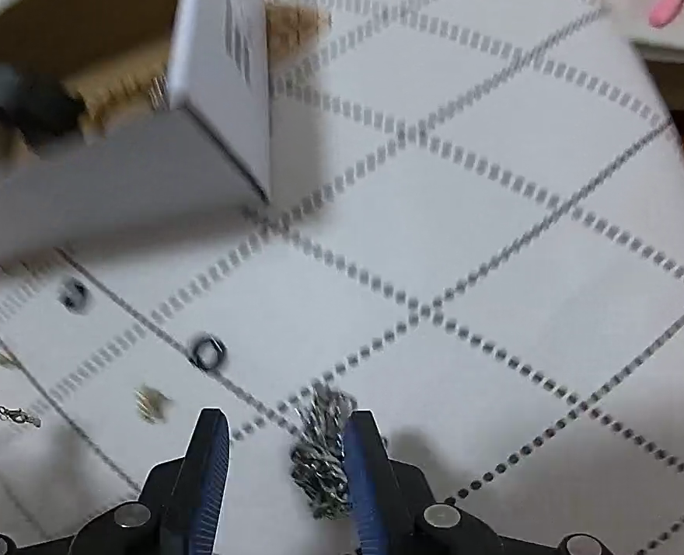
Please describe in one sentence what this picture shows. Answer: A black gripper with blue-lined fingers is positioned around a tangled silvery chain-like bundle on a white cloth with a dotted diamond pattern, with small ring-shaped items and an open white box nearby.
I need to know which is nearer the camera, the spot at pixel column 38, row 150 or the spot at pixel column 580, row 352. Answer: That's the spot at pixel column 580, row 352.
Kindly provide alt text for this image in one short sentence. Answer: A robotic gripper reaches for a tangled metallic bundle on a patterned white surface.
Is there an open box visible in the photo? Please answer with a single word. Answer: Yes
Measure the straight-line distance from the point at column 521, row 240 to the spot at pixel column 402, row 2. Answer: Estimated: 4.8 inches.
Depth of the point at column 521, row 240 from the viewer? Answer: The depth is 6.1 inches.
